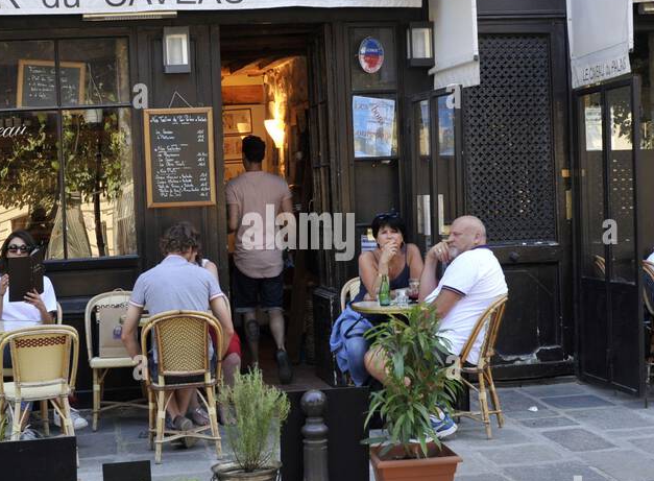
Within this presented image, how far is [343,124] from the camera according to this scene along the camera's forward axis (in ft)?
33.2

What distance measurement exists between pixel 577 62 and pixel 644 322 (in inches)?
88.7

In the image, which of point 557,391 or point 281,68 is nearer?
point 557,391

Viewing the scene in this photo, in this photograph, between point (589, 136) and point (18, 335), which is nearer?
point (18, 335)

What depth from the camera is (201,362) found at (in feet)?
26.4

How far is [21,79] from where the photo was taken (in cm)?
968

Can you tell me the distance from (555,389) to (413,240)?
166 cm

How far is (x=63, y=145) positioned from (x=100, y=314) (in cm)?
147

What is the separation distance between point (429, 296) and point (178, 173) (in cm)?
240

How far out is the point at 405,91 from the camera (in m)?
10.2

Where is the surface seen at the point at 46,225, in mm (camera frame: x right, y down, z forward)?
(-2223, -116, 9749)

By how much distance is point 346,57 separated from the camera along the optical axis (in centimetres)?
1010

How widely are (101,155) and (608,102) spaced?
3.97m

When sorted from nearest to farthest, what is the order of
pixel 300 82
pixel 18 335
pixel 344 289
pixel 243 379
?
pixel 243 379
pixel 18 335
pixel 344 289
pixel 300 82

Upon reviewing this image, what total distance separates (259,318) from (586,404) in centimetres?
294

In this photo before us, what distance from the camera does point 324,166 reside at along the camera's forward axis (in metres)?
10.5

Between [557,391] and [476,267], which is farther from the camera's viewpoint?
[557,391]

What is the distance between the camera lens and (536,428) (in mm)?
8505

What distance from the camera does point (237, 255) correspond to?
10.5m

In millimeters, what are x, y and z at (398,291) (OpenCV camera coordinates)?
(517, 369, 8898)

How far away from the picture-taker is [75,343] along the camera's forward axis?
799 centimetres

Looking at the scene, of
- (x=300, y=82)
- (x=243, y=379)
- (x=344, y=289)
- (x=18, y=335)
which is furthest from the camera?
(x=300, y=82)

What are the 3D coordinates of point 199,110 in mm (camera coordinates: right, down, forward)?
(-1008, -1031, 9801)
